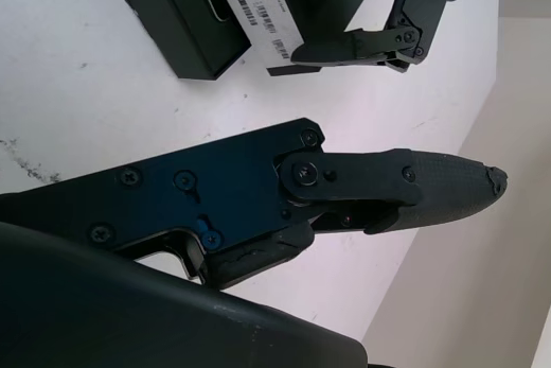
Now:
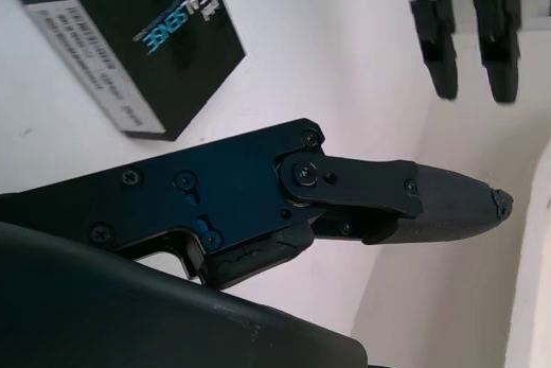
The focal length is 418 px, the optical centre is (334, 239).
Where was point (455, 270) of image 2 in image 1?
[495, 264]
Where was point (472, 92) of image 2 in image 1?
[539, 81]
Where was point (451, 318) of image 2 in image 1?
[485, 311]
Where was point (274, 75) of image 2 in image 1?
hidden
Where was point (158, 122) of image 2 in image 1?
[203, 64]
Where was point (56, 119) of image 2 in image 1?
[110, 52]
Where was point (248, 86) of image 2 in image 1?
hidden
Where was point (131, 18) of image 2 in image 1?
out of view
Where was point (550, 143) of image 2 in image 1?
out of view
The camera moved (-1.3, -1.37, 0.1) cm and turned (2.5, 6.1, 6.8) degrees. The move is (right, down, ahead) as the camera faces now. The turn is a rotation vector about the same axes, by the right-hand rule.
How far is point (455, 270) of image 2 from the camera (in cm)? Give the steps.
Same point in image 1: (495, 264)
Lens distortion: small
Without the rotation = (495, 264) rotated by (-2.5, -6.1, -6.8) degrees = (449, 265)
Disparity in x = 449 - 455 = -6 px, too small to triangulate
Depth: about 108.4 cm
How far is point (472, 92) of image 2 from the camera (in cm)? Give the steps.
Same point in image 1: (539, 81)
Lens distortion: small
Without the rotation = (539, 81) rotated by (-2.5, -6.1, -6.8) degrees = (466, 88)
Disparity in x = 466 - 472 = -6 px, too small to triangulate
Depth: about 135.9 cm
